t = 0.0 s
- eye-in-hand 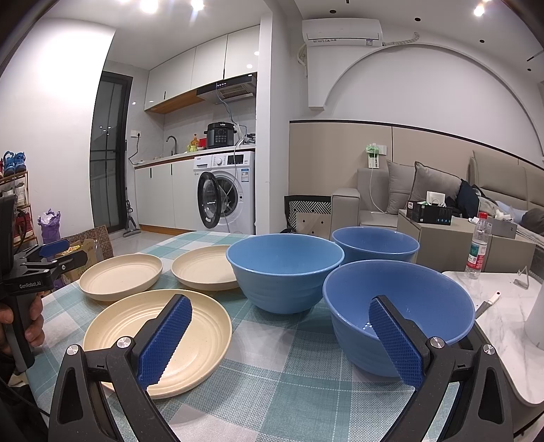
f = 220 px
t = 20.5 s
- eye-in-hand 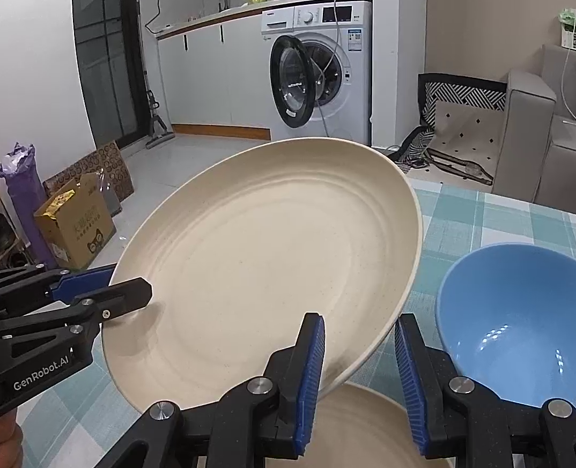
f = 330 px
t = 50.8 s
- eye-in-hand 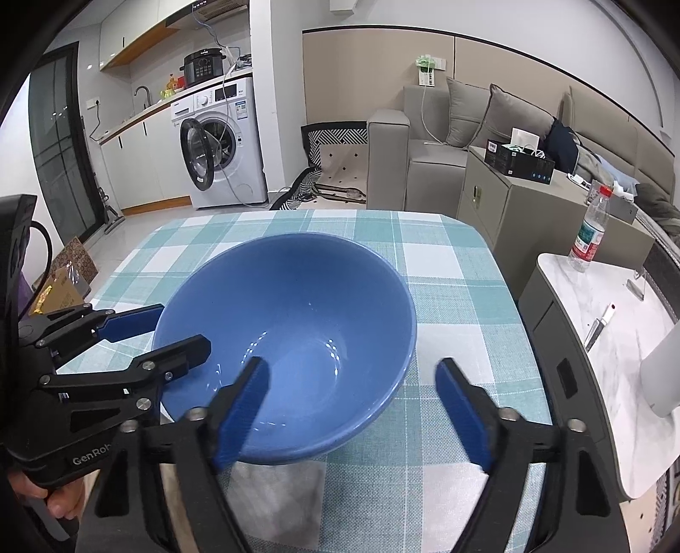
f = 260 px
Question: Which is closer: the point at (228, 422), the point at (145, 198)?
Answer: point at (228, 422)

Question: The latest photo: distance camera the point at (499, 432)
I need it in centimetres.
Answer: 6

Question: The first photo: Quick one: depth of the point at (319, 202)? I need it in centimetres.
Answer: 214

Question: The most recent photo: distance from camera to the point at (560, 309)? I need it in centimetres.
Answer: 40

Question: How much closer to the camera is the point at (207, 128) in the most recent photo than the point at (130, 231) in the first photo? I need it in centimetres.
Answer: 124

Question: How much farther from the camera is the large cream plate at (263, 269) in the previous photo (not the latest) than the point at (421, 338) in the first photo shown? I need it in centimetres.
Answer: 13

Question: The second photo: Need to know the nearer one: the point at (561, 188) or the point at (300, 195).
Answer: point at (300, 195)

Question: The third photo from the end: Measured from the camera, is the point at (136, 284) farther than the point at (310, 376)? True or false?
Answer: True

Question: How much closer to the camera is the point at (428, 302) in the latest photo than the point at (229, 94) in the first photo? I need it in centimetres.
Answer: 186

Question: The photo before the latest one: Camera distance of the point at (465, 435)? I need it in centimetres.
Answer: 6

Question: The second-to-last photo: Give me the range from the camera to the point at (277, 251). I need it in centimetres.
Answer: 20

